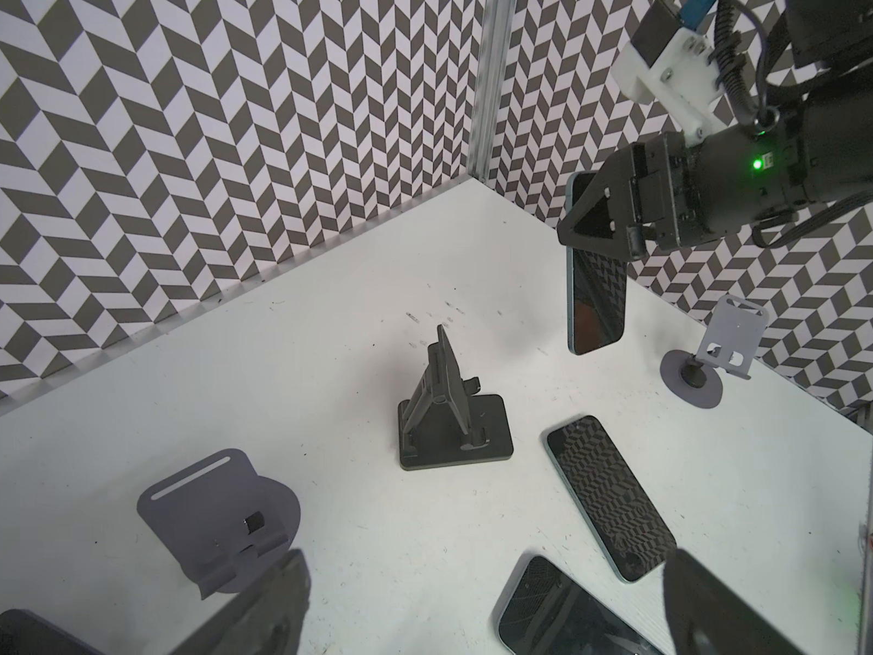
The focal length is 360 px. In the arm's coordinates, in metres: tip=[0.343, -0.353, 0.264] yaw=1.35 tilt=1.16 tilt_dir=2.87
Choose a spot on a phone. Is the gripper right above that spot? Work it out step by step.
Phone: at (622, 517)
Spot straight below the gripper: (435, 645)
Offset right in the picture ≈ 0.174 m
Offset up in the picture ≈ 0.094 m
Picture right, in the arm's axes = (cos(yaw), sin(yaw)) = (cos(1.35), sin(1.35)) = (0.219, 0.976)
Picture up, in the arm's axes = (-sin(yaw), cos(yaw)) = (-0.976, 0.219)
Move = offset right × picture right + offset up × picture up = 0.174 × (0.219, 0.976) + 0.094 × (-0.976, 0.219) = (-0.054, 0.190) m
Goal = tip + move = (0.343, -0.353) + (-0.054, 0.190) = (0.289, -0.163) m
Length of the move = √((-0.054)² + 0.190²) = 0.198 m
Lined up (within 0.02 m)? 0.198 ≥ 0.02, so no
